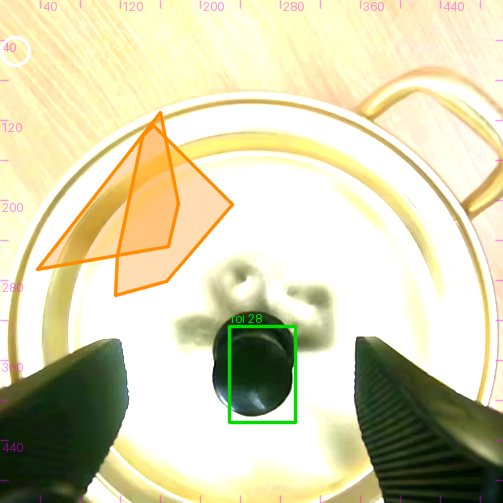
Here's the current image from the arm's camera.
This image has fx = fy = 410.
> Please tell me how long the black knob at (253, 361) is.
3.3 centimetres
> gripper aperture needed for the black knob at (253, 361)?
2.2 centimetres
